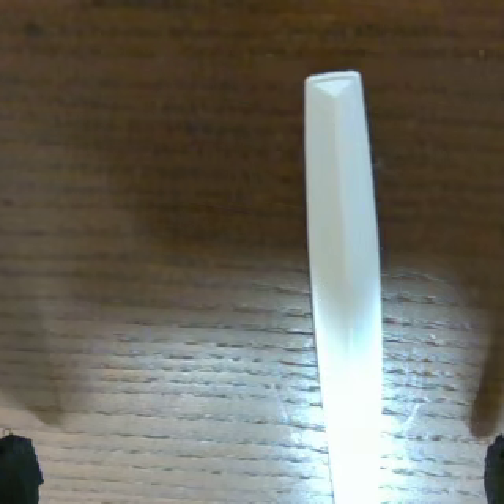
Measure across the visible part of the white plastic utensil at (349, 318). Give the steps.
True span ~ 1.2 cm
Endpoints: (314, 321), (380, 317)
Apparent span = sqrt((380 - 314)**2 + (321 - 317)**2) = 66 px
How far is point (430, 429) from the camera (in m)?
0.102
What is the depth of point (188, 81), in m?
0.076
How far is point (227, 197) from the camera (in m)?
0.084
